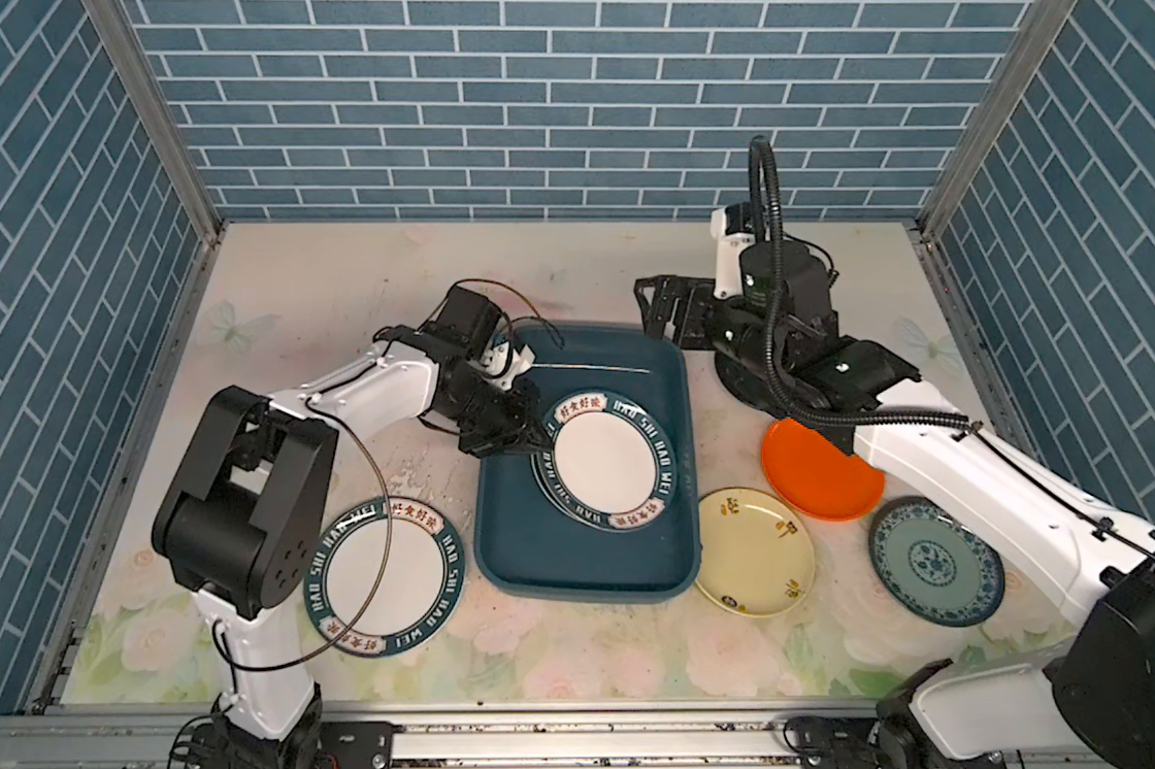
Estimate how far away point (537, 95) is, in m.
1.101
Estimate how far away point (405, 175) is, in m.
1.226
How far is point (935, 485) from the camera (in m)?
0.529
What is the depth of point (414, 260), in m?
1.222
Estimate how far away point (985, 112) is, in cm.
110.0
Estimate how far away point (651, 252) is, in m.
1.223
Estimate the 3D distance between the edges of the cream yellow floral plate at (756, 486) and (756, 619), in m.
0.155
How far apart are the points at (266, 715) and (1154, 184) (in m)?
1.027
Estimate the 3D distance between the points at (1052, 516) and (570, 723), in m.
0.527
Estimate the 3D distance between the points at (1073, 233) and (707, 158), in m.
0.488
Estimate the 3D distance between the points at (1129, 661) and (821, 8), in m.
0.818
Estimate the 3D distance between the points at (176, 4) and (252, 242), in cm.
38.8
